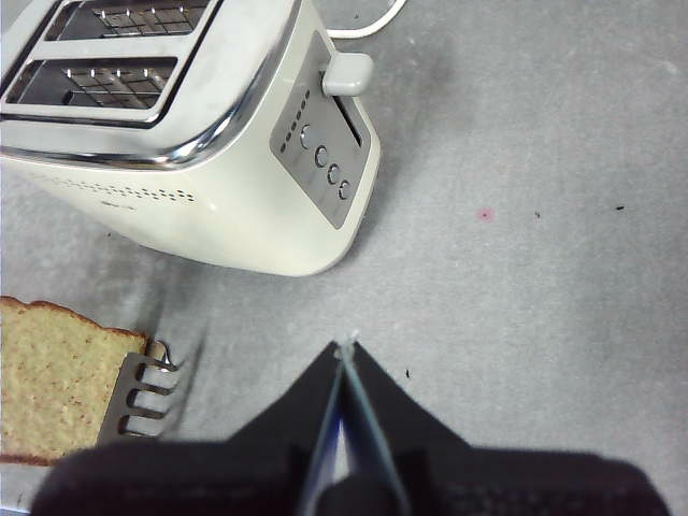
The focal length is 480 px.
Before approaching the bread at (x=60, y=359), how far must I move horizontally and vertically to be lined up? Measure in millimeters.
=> 222mm to the left, then 136mm down
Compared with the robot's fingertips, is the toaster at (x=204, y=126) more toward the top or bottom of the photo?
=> top
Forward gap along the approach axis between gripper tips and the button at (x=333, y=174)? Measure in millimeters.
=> 209mm
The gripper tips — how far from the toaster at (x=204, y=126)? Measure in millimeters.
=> 160mm
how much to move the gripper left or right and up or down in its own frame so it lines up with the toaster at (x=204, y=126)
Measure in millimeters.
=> 73mm to the left, then 45mm up
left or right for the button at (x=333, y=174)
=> left
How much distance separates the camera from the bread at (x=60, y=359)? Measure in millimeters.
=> 372mm
